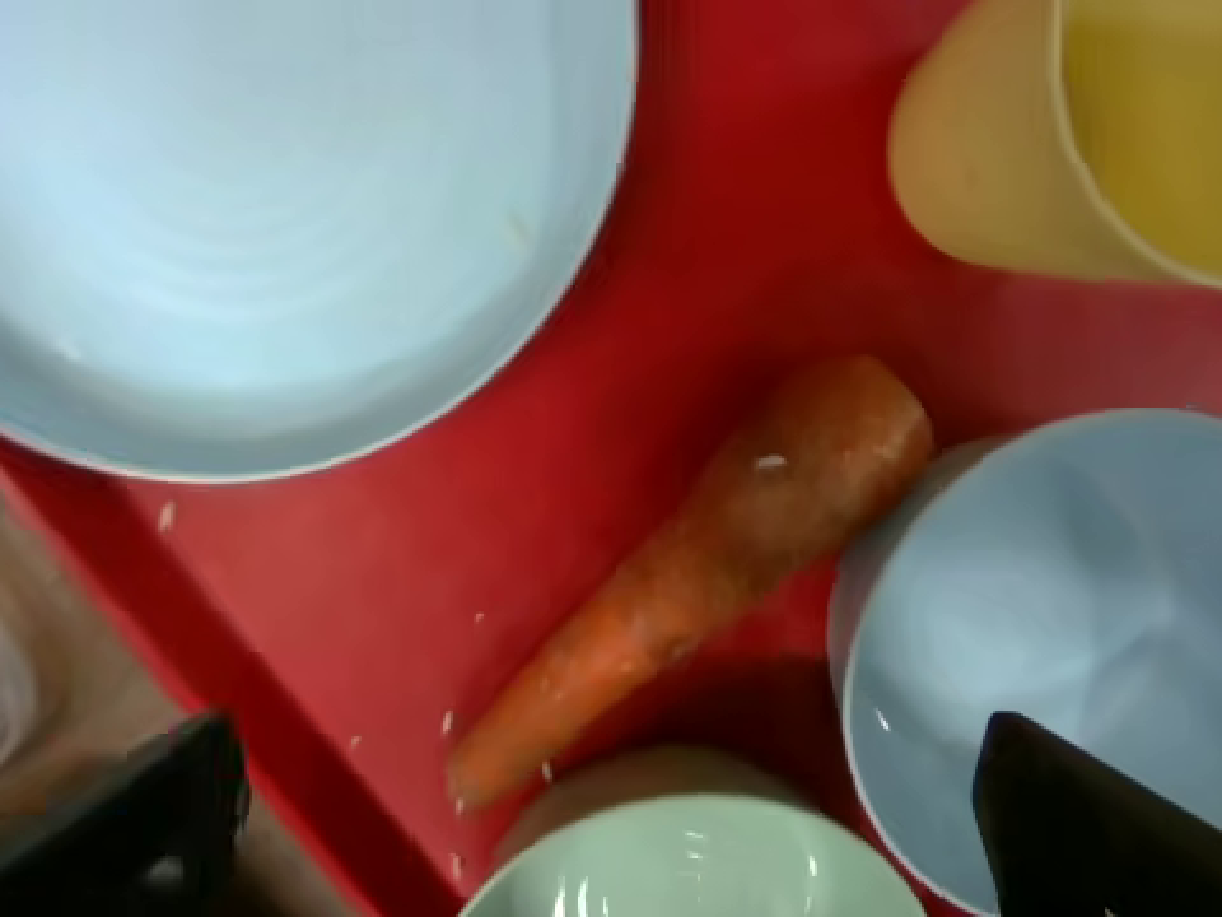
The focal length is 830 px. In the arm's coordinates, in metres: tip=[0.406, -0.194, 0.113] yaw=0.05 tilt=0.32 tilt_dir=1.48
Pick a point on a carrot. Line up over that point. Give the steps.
Carrot: pixel (698, 566)
Where the gripper would land: (592, 532)
Error right in the picture: about 0.022 m
Error up in the picture: about 0.000 m
Picture right, in the arm's axes = (cos(yaw), sin(yaw)) = (cos(0.05), sin(0.05)) = (0.999, 0.050)
Picture up, in the arm's axes = (-sin(yaw), cos(yaw)) = (-0.050, 0.999)
Move = error right * picture right + error up * picture up = 0.022 * (0.999, 0.050) + 0.000 * (-0.050, 0.999) = (0.022, 0.001) m
Goal = tip + move = (0.406, -0.194) + (0.022, 0.001) = (0.428, -0.193) m
Length of the move = sqrt(0.022^2 + 0.001^2) = 0.022 m
Lined up before moving (within 0.02 m)? 0.022 >= 0.02, so no
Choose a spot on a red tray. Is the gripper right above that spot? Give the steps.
Red tray: pixel (681, 306)
Where the gripper would land: (592, 532)
Error right in the picture: about 0.021 m
Error up in the picture: about 0.056 m
Picture right, in the arm's axes = (cos(yaw), sin(yaw)) = (cos(0.05), sin(0.05)) = (0.999, 0.050)
Picture up, in the arm's axes = (-sin(yaw), cos(yaw)) = (-0.050, 0.999)
Move = error right * picture right + error up * picture up = 0.021 * (0.999, 0.050) + 0.056 * (-0.050, 0.999) = (0.018, 0.057) m
Goal = tip + move = (0.406, -0.194) + (0.018, 0.057) = (0.424, -0.137) m
Length of the move = sqrt(0.018^2 + 0.057^2) = 0.060 m
Lined up (within 0.02 m)? 0.060 >= 0.02, so no
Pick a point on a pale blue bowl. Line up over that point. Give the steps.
Pale blue bowl: pixel (1101, 640)
Where the gripper would land: (592, 532)
Error right in the picture: about 0.137 m
Error up in the picture: about -0.031 m
Picture right, in the arm's axes = (cos(yaw), sin(yaw)) = (cos(0.05), sin(0.05)) = (0.999, 0.050)
Picture up, in the arm's axes = (-sin(yaw), cos(yaw)) = (-0.050, 0.999)
Move = error right * picture right + error up * picture up = 0.137 * (0.999, 0.050) + (-0.031) * (-0.050, 0.999) = (0.138, -0.024) m
Goal = tip + move = (0.406, -0.194) + (0.138, -0.024) = (0.544, -0.218) m
Length of the move = sqrt(0.138^2 + (-0.024)^2) = 0.140 m
Lined up before moving (within 0.02 m)? 0.140 >= 0.02, so no
